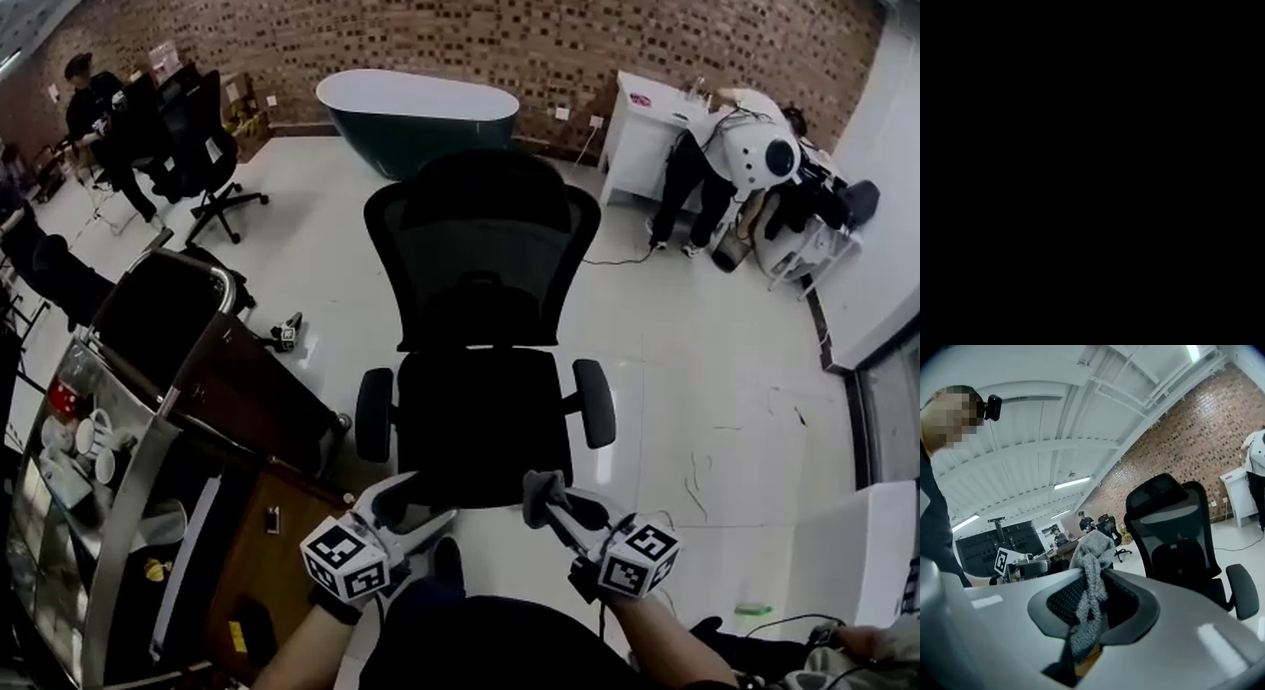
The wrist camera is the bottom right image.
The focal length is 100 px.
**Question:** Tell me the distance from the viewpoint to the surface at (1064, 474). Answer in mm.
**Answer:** 2935 millimetres.

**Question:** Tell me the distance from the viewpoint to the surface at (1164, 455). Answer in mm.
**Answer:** 1695 millimetres.

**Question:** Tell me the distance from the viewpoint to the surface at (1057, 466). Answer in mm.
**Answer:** 2447 millimetres.

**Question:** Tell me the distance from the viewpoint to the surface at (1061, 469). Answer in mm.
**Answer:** 2675 millimetres.

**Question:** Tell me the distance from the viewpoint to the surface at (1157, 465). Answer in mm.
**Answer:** 1897 millimetres.

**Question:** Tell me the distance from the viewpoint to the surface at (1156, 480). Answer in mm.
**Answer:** 460 millimetres.

